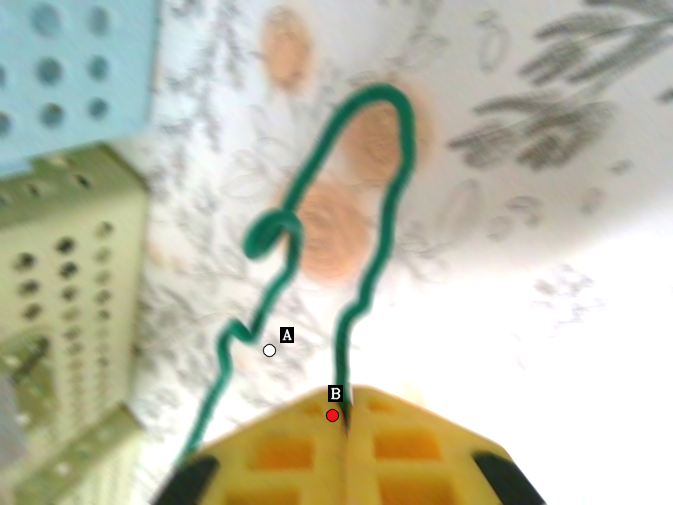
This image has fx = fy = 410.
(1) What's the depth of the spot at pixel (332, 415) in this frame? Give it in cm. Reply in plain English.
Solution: Depth: 7.6 cm.
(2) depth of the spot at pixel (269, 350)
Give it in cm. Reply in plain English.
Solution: I'd say 18.1 cm.
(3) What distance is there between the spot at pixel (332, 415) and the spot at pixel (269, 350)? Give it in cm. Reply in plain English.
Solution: Somewhere around 10.9 cm.
